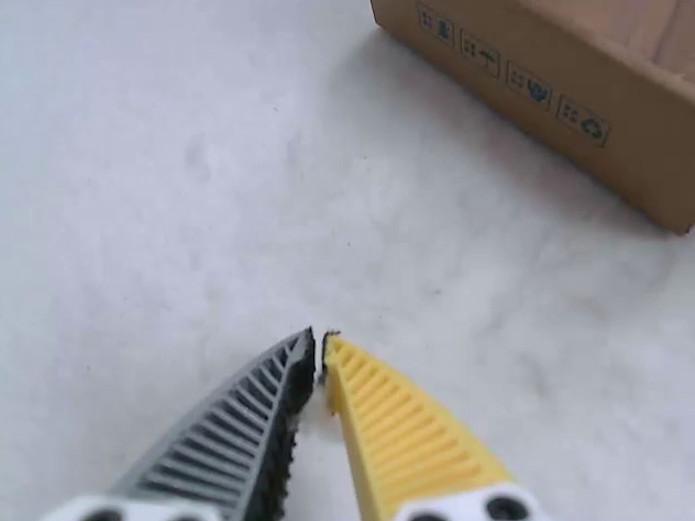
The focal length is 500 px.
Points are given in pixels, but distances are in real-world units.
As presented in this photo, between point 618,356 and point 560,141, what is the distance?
0.243ft

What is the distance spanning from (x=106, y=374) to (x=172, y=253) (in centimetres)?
5.1

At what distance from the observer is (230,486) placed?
3.24 inches

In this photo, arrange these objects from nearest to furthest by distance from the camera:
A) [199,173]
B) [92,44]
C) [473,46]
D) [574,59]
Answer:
[574,59]
[473,46]
[199,173]
[92,44]

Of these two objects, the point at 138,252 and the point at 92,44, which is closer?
the point at 138,252

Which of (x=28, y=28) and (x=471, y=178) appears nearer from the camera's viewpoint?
(x=471, y=178)

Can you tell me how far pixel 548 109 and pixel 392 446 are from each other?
12.7 cm

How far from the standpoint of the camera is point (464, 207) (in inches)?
7.15

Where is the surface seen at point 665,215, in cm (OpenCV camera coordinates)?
(10.0, -1.4, 15.6)

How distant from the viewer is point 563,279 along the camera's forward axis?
0.537 feet

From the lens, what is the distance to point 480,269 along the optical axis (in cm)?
17.1

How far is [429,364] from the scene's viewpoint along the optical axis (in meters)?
0.161

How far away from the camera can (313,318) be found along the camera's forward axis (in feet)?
0.576

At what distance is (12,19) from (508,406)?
33.8 cm

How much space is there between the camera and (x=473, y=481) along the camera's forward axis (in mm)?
83

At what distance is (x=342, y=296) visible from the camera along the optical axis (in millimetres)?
177

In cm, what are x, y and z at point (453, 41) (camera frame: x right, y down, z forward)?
(3.9, -8.1, 18.3)

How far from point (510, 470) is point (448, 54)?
0.488 ft

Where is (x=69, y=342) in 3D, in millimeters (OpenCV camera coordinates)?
(-107, 32, 192)

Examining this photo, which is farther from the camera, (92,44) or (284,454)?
(92,44)

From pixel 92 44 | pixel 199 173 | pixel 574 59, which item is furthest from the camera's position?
pixel 92 44

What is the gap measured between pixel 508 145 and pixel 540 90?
2.8 cm

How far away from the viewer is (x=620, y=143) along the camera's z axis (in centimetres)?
15.0
